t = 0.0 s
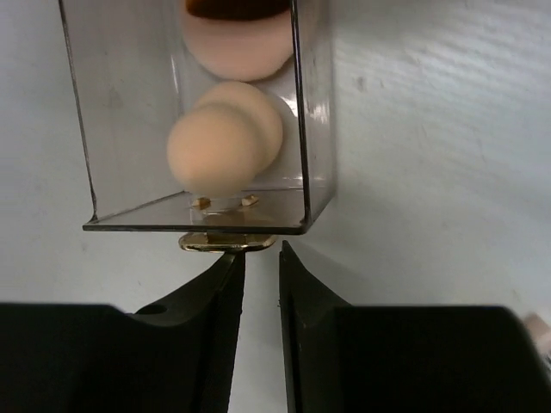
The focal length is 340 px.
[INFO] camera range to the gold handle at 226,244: 12.8 centimeters
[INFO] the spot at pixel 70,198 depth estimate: 20.6 centimeters
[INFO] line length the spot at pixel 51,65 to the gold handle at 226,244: 15.9 centimeters
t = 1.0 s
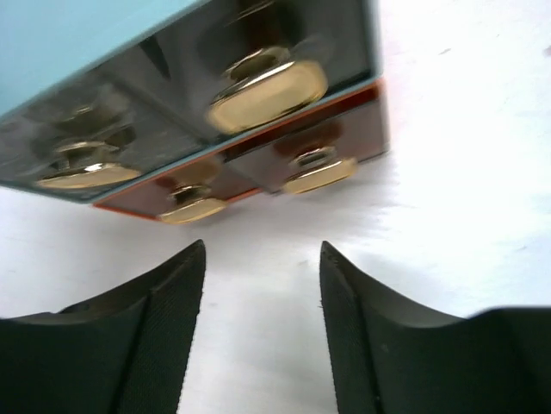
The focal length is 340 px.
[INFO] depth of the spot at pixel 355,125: 16.4 centimeters
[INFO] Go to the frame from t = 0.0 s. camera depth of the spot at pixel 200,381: 7.6 centimeters
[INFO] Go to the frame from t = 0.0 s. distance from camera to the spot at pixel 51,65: 19.1 centimeters
